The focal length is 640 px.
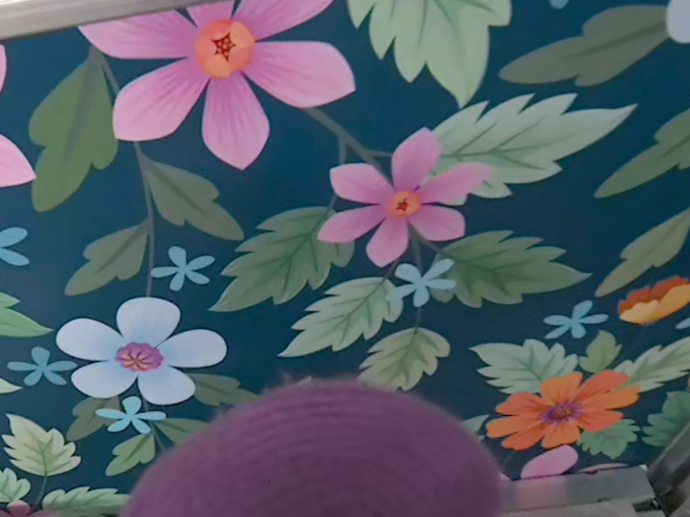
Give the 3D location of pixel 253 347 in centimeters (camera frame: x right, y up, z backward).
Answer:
(-4.9, -4.3, -33.1)

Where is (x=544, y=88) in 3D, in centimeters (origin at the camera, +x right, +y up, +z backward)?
(6.7, 5.7, -25.9)

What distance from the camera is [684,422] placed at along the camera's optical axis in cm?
47.8

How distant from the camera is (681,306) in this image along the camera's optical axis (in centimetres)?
37.8

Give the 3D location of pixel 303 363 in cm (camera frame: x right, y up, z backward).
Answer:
(-2.5, -5.3, -35.1)

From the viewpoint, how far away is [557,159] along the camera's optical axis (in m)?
0.286

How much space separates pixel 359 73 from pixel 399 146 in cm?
3.7

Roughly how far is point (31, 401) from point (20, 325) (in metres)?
0.063

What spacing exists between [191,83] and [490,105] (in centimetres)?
11.1

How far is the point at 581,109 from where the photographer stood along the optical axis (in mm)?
270

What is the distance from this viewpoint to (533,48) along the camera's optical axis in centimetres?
24.5

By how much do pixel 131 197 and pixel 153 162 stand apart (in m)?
0.019

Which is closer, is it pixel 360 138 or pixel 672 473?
pixel 360 138

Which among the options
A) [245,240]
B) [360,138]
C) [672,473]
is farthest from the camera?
[672,473]

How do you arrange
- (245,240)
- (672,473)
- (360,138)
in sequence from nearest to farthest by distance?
1. (360,138)
2. (245,240)
3. (672,473)

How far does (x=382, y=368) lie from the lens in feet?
1.199

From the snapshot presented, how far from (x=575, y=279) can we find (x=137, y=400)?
0.230 m

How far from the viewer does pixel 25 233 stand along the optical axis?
247 millimetres

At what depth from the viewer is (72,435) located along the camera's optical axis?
35.6 cm

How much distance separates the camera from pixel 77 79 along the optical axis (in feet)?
0.674

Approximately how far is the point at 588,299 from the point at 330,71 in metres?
0.193

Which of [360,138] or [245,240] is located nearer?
[360,138]
